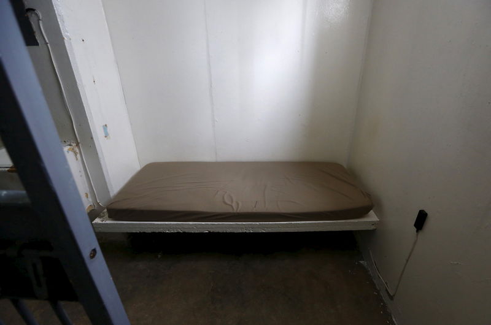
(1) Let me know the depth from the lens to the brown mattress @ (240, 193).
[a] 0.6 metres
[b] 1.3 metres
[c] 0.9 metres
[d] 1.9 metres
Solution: [d]
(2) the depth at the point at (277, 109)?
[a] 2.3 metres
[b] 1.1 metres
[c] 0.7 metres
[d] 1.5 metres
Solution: [a]
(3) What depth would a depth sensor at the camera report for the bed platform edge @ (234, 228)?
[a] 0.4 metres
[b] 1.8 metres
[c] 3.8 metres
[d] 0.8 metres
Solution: [b]
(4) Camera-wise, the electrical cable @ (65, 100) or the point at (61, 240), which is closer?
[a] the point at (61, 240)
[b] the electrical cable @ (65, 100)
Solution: [a]
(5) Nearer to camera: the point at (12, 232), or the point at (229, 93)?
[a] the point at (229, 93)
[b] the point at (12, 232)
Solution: [b]
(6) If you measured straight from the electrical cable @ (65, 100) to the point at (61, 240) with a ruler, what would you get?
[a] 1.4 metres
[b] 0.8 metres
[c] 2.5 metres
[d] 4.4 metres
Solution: [a]
